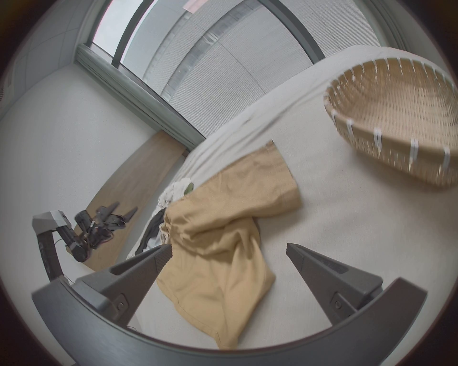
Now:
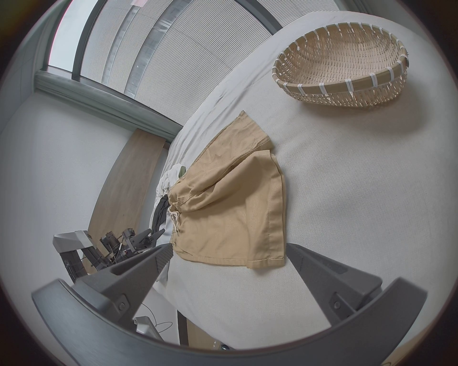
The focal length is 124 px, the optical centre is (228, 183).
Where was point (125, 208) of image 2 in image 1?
[125, 204]
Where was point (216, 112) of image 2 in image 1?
[241, 134]
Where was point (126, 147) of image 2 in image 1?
[146, 144]
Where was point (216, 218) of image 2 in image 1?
[204, 267]
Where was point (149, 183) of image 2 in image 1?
[157, 186]
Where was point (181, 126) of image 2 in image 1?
[204, 138]
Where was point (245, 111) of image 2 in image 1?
[274, 141]
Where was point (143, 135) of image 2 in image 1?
[166, 138]
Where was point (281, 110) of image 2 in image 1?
[323, 153]
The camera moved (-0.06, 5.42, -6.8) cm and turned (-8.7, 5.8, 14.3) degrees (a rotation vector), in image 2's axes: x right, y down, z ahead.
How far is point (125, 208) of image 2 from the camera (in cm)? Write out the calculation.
In image 1: (125, 204)
Lens distortion: too large to triangulate
Depth ≈ 82.5 cm
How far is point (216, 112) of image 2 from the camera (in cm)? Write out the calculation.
In image 1: (241, 134)
Lens distortion: too large to triangulate
Depth ≈ 56.8 cm
